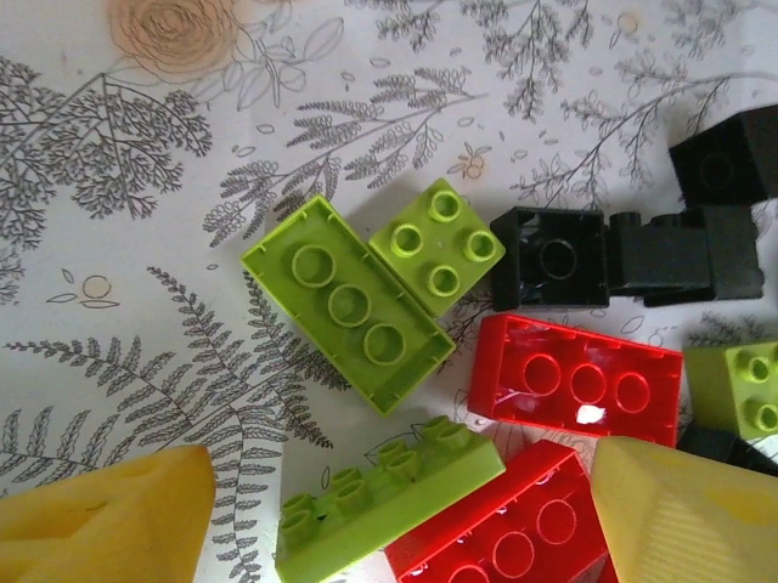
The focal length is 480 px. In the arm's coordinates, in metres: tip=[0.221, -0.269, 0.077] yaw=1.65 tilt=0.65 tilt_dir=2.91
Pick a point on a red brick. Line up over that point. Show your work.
Red brick: pixel (511, 535)
Spot straight below the gripper: (358, 430)
Gap right in the image ~ 0.042 m
Gap up in the image ~ -0.029 m
Image right, in the arm's axes = (cos(yaw), sin(yaw)) = (cos(1.65), sin(1.65)) = (-0.079, 0.997)
Image up, in the arm's axes = (-sin(yaw), cos(yaw)) = (-0.997, -0.079)
Move = gap right * image right + gap up * image up = 0.042 * (-0.079, 0.997) + (-0.029) * (-0.997, -0.079) = (0.026, 0.044) m
New position = tip + move = (0.221, -0.269) + (0.026, 0.044) = (0.247, -0.225) m
Length of the move = sqrt(0.026**2 + 0.044**2) = 0.051 m
Lined up already (within 0.02 m)? 0.051 >= 0.02, so no
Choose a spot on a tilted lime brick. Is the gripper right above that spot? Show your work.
Tilted lime brick: pixel (389, 504)
Spot straight below the gripper: (358, 430)
Gap right in the image ~ 0.003 m
Gap up in the image ~ -0.014 m
Image right, in the arm's axes = (cos(yaw), sin(yaw)) = (cos(1.65), sin(1.65)) = (-0.079, 0.997)
Image up, in the arm's axes = (-sin(yaw), cos(yaw)) = (-0.997, -0.079)
Move = gap right * image right + gap up * image up = 0.003 * (-0.079, 0.997) + (-0.014) * (-0.997, -0.079) = (0.014, 0.004) m
New position = tip + move = (0.221, -0.269) + (0.014, 0.004) = (0.235, -0.265) m
Length of the move = sqrt(0.014**2 + 0.004**2) = 0.015 m
Lined up (within 0.02 m)? 0.015 < 0.02, so yes
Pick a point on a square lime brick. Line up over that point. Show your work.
Square lime brick: pixel (438, 243)
Spot straight below the gripper: (358, 430)
Gap right in the image ~ 0.021 m
Gap up in the image ~ 0.057 m
Image right, in the arm's axes = (cos(yaw), sin(yaw)) = (cos(1.65), sin(1.65)) = (-0.079, 0.997)
Image up, in the arm's axes = (-sin(yaw), cos(yaw)) = (-0.997, -0.079)
Move = gap right * image right + gap up * image up = 0.021 * (-0.079, 0.997) + 0.057 * (-0.997, -0.079) = (-0.058, 0.016) m
New position = tip + move = (0.221, -0.269) + (-0.058, 0.016) = (0.163, -0.253) m
Length of the move = sqrt((-0.058)**2 + 0.016**2) = 0.060 m
Lined up already (within 0.02 m)? 0.060 >= 0.02, so no
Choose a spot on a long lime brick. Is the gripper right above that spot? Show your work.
Long lime brick: pixel (347, 304)
Spot straight below the gripper: (358, 430)
Gap right in the image ~ -0.005 m
Gap up in the image ~ 0.040 m
Image right, in the arm's axes = (cos(yaw), sin(yaw)) = (cos(1.65), sin(1.65)) = (-0.079, 0.997)
Image up, in the arm's axes = (-sin(yaw), cos(yaw)) = (-0.997, -0.079)
Move = gap right * image right + gap up * image up = -0.005 * (-0.079, 0.997) + 0.040 * (-0.997, -0.079) = (-0.039, -0.008) m
New position = tip + move = (0.221, -0.269) + (-0.039, -0.008) = (0.182, -0.277) m
Length of the move = sqrt((-0.039)**2 + (-0.008)**2) = 0.040 m
Lined up (within 0.02 m)? 0.040 >= 0.02, so no
